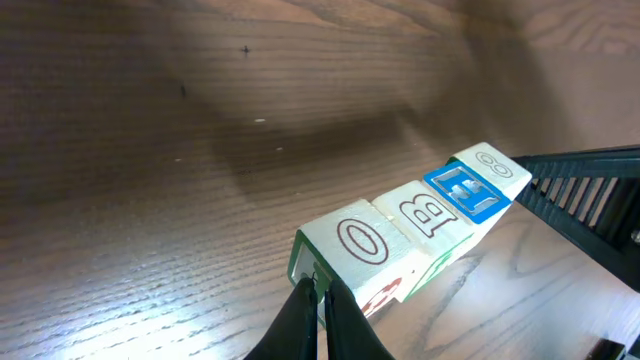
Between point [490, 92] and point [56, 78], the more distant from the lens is point [490, 92].
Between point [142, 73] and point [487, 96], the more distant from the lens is point [487, 96].
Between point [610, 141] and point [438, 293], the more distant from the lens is point [610, 141].
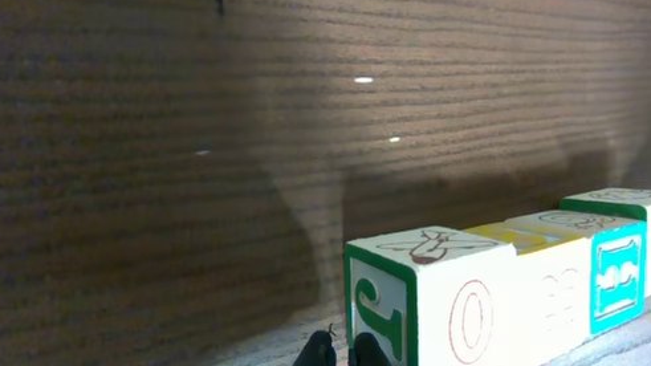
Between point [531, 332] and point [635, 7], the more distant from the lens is point [635, 7].
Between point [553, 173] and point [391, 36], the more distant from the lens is point [553, 173].
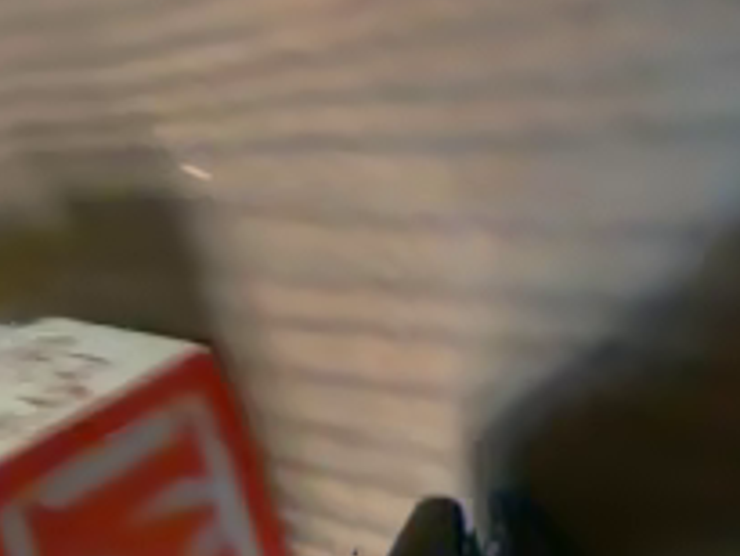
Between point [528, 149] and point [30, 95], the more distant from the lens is point [30, 95].
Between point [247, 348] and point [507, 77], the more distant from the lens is point [247, 348].
